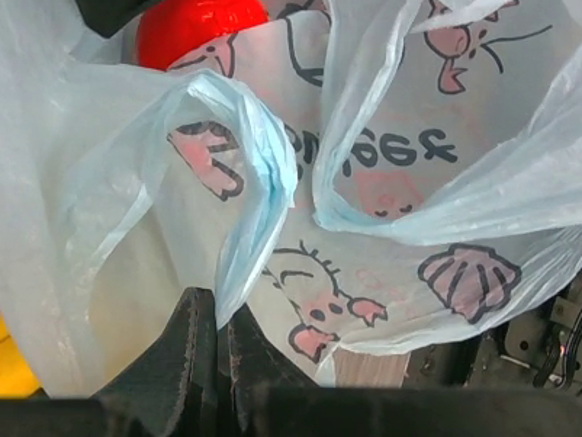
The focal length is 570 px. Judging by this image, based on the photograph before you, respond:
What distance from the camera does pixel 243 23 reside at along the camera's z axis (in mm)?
294

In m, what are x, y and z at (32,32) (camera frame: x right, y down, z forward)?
(-0.100, -0.072, 0.212)

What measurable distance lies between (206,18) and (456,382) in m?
0.275

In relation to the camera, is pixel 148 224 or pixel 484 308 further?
pixel 484 308

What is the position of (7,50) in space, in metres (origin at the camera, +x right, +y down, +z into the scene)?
(-0.105, -0.063, 0.201)

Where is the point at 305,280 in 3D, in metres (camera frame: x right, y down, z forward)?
(0.007, 0.032, 0.293)

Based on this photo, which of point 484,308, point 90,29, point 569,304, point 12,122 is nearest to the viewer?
point 12,122

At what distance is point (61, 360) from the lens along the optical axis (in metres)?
0.193

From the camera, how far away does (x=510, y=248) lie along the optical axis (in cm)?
28.3

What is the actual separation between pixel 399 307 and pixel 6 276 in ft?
0.603

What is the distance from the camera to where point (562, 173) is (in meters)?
0.258

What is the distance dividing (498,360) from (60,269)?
29.7cm

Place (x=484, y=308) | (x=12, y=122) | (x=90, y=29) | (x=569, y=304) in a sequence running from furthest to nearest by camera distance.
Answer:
(x=569, y=304) > (x=484, y=308) > (x=90, y=29) > (x=12, y=122)

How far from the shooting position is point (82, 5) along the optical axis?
0.748 ft

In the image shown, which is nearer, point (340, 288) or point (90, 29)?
point (90, 29)

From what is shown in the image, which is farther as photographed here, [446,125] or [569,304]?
[569,304]

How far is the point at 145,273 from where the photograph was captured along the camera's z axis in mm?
215

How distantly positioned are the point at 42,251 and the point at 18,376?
75mm

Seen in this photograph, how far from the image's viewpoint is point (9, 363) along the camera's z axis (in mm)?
233

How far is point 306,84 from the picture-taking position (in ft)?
1.031

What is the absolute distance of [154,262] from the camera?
0.216 m

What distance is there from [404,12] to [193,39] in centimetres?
10.5

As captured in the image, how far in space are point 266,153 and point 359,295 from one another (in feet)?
0.545
